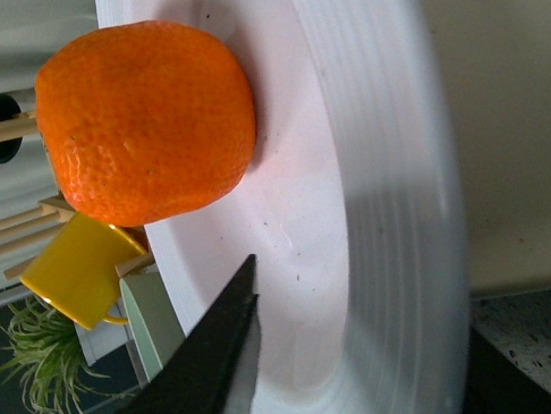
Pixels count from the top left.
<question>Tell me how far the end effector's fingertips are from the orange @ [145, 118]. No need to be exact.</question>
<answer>7 cm.</answer>
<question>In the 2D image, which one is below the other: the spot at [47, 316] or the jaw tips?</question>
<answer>The spot at [47, 316].</answer>
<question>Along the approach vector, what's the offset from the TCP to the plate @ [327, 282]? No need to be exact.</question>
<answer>3 cm.</answer>
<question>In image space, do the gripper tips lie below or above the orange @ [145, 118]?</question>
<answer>Below.</answer>
